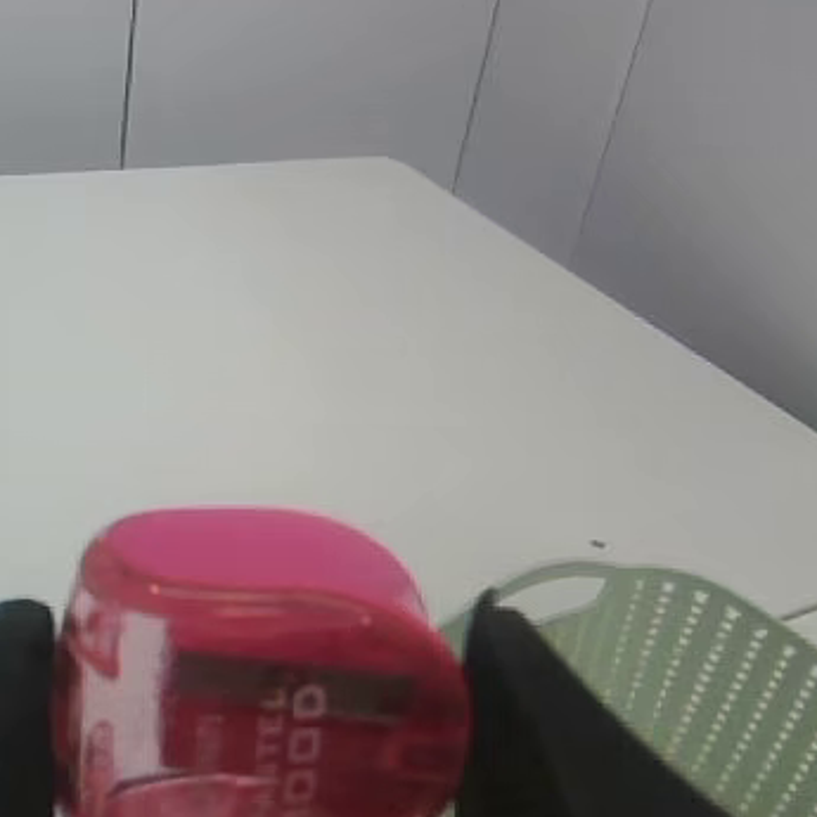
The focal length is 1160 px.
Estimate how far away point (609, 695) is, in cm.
45.9
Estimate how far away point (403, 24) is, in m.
1.180
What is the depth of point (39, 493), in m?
0.567
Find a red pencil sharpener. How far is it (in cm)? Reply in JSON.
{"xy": [261, 697], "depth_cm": 10.5}
